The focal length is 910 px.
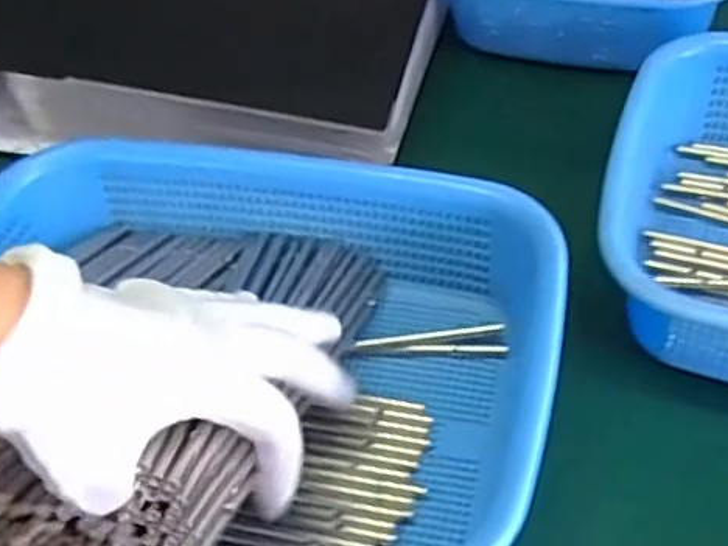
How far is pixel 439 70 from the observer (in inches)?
23.99

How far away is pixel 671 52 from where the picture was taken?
470mm

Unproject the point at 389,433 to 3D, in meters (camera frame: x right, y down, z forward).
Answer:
(0.014, 0.074, 0.427)

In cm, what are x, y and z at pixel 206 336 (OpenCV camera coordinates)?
(-5.5, 2.3, 34.1)

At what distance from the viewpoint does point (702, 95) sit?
1.635 feet

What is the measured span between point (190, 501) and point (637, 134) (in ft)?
0.912

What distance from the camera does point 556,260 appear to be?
39.8cm

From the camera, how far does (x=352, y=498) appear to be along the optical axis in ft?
1.324

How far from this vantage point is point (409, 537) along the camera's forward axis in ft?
1.295

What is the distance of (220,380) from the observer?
1.111 ft

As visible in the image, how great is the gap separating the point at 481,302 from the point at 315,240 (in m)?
0.092

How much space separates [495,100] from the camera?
0.592 metres

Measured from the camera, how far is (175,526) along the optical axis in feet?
1.054

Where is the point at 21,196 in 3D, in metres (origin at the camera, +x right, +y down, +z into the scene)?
(-0.166, -0.038, 0.472)
